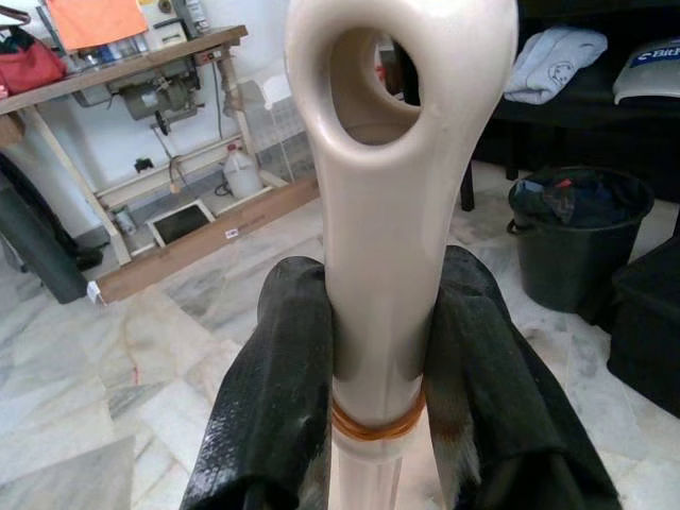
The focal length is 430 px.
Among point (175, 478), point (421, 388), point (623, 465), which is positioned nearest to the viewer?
point (421, 388)

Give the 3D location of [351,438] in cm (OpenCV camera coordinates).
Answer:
(0.2, 4.3, 10.2)

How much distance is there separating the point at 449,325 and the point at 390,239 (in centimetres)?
1.9

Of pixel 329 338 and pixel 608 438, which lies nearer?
pixel 329 338

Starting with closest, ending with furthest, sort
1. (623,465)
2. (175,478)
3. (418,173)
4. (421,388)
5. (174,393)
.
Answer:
(418,173), (421,388), (623,465), (175,478), (174,393)

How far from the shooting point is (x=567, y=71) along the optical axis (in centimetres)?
100.8

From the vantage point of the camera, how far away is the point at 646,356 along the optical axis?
82.0 cm

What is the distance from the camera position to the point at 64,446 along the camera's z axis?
109.5 centimetres

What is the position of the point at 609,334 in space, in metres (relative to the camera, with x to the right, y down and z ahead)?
(0.603, 0.181, 0.985)

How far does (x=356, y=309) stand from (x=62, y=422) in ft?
4.60

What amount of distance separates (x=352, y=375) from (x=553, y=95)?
1.11 meters

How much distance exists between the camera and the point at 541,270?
40.49 inches

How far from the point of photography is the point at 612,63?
100.5cm

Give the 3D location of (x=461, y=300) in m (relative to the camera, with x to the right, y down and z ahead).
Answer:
(0.021, 0.008, 0.078)

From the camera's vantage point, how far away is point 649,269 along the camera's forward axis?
0.81 m

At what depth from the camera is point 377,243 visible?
6.8 centimetres

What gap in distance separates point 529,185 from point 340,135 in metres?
1.09

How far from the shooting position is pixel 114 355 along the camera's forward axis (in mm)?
1350

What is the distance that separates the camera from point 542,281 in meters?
1.05

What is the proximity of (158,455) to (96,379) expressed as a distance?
1.366ft

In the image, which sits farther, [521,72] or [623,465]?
[521,72]

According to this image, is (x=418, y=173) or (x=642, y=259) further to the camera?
(x=642, y=259)
